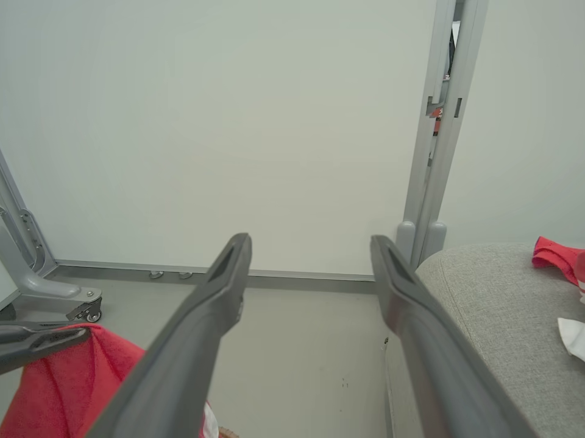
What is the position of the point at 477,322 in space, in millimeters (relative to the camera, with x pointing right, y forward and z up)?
(184, 289, -103)

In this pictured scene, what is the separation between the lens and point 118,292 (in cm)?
83.8

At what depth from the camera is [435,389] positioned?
0.196ft

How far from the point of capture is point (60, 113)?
0.642m

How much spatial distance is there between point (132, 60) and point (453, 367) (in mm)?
706

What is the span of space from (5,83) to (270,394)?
33.51 inches

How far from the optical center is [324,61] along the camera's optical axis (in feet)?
1.771

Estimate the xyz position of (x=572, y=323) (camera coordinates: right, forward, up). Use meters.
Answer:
(0.241, 0.243, -0.091)

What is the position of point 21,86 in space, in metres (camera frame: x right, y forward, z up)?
(-0.577, 0.621, 0.283)

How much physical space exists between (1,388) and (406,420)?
78.4 cm

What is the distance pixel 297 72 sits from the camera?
0.554m

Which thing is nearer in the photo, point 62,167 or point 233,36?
point 233,36

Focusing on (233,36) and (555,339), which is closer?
(555,339)

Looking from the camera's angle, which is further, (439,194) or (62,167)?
(62,167)

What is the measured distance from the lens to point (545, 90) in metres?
0.515

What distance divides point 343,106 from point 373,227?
0.910 feet

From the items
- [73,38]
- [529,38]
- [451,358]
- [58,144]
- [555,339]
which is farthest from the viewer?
[58,144]

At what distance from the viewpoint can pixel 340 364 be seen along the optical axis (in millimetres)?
616

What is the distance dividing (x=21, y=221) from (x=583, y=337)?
1074 mm

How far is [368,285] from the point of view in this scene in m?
0.824

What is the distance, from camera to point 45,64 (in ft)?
1.952

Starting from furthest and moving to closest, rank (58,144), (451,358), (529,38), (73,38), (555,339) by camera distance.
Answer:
(58,144) → (73,38) → (529,38) → (555,339) → (451,358)

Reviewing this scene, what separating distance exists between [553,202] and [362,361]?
52.8 cm
